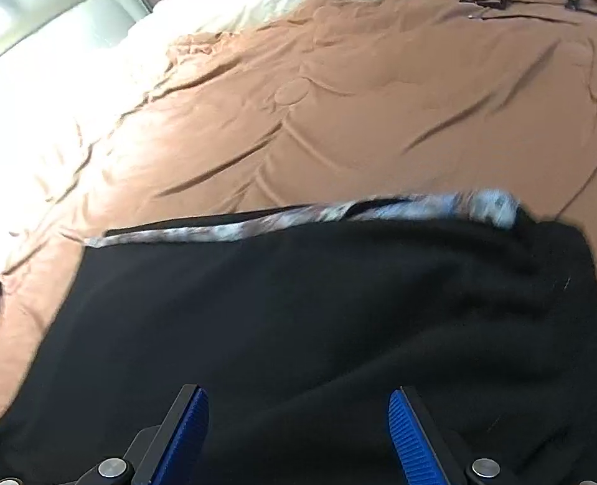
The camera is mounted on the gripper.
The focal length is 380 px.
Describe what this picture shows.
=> A gripper with blue-padded fingers is positioned over a black piece of fabric with a multicolored patterned edge, which is spread on a wrinkled tan bedspread.
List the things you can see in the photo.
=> A black fabric item with a patterned edge, a wrinkled tan bedspread, and two gripper fingers with blue pads are in view.
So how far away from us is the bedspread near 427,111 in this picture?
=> 0.366 m
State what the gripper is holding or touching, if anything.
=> Nothing clearly in its grip
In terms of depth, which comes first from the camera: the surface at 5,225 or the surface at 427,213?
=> the surface at 427,213
